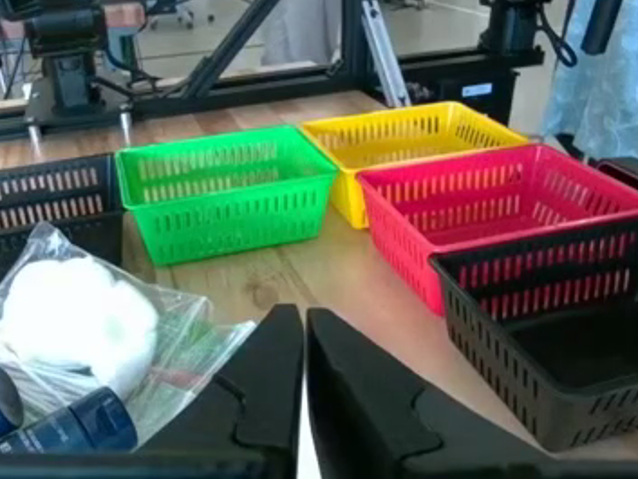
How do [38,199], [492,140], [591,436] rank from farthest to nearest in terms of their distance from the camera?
1. [492,140]
2. [38,199]
3. [591,436]

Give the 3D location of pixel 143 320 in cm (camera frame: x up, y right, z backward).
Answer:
(-4.0, -8.6, -27.9)

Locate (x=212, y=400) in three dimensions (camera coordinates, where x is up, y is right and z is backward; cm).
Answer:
(-1.9, -1.3, -6.9)

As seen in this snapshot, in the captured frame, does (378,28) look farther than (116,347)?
Yes

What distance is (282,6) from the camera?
109.1 centimetres

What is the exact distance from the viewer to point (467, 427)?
0.216ft

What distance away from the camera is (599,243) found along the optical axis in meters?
0.37

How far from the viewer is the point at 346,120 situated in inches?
20.79

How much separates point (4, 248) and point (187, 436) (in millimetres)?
360

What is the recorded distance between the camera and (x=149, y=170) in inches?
18.78

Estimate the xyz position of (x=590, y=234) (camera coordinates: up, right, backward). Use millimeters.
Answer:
(3, 156, -361)

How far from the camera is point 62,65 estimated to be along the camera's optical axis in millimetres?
648

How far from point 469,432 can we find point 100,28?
0.68 meters

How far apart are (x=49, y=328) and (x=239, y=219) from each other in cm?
18.1

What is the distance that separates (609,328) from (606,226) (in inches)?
2.36

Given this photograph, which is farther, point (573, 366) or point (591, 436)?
point (573, 366)

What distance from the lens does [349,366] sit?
82 mm

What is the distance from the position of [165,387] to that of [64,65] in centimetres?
51.8

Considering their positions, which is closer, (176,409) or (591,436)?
(176,409)

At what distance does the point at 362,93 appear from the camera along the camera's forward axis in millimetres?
785

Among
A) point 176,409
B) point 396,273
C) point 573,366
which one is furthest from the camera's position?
point 396,273

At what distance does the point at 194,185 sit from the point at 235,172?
0.04m

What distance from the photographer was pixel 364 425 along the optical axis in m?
0.07
